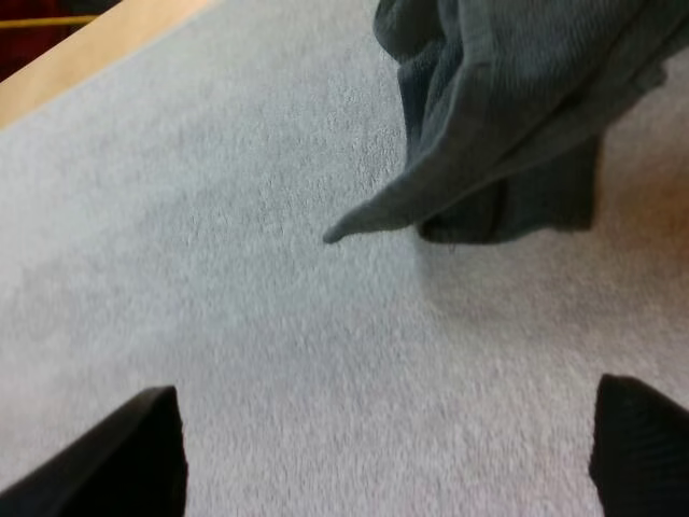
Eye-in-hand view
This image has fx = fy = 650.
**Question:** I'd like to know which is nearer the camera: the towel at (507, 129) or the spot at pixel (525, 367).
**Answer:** towel at (507, 129)

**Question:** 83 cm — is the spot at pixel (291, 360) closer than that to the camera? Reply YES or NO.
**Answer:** YES

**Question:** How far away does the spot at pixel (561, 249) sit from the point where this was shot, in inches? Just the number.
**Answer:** 12.6

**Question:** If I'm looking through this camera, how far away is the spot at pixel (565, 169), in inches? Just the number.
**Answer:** 12.4

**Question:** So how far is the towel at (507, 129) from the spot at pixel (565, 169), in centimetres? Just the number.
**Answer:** 5.5

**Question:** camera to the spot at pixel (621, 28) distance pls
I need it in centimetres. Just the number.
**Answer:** 28.7

